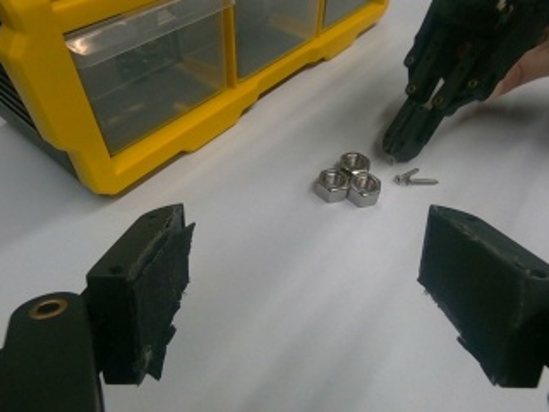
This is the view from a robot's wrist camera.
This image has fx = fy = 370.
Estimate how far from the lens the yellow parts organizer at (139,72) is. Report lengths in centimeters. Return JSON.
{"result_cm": 22.7}
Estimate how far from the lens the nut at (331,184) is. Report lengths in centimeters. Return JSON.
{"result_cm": 26.1}
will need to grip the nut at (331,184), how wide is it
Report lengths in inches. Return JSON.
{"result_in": 0.8}
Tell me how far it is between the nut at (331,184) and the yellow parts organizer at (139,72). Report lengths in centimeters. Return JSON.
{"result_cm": 14.4}
